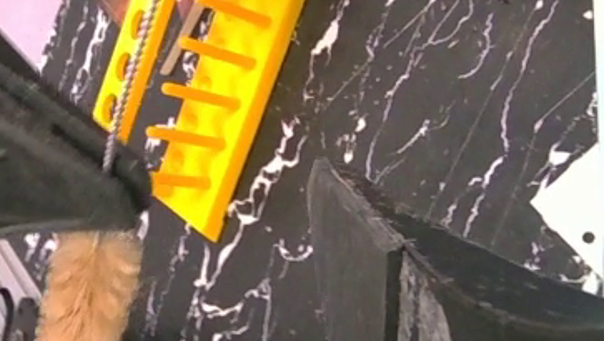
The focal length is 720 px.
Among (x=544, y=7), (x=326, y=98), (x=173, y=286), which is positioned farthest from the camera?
(x=173, y=286)

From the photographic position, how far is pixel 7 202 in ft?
0.586

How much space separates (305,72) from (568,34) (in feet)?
0.580

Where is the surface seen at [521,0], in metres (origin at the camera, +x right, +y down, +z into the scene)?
(0.118, -0.094, 0.410)

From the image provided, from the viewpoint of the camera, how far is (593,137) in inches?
14.96

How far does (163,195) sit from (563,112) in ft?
0.994

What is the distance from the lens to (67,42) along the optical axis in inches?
29.06

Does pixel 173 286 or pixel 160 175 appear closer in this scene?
pixel 160 175

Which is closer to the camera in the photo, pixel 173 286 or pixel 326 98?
pixel 326 98

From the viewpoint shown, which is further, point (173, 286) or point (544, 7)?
point (173, 286)

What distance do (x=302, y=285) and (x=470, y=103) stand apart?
0.162m

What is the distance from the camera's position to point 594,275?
0.374 meters

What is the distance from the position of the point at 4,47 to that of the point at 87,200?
46 millimetres

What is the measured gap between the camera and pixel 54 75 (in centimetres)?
74.8

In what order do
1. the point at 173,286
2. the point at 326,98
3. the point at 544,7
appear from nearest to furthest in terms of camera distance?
1. the point at 544,7
2. the point at 326,98
3. the point at 173,286

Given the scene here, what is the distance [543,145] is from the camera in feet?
1.297

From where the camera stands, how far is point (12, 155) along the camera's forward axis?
169mm

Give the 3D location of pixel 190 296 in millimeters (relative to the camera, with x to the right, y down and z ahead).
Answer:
(-87, 96, 560)

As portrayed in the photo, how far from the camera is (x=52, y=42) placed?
0.762 m

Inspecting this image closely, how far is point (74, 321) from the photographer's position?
206 millimetres

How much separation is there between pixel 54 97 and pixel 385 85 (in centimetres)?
31.2

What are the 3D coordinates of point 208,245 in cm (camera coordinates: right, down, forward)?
(-7.2, 5.6, 55.3)

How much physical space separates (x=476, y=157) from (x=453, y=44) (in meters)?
0.068
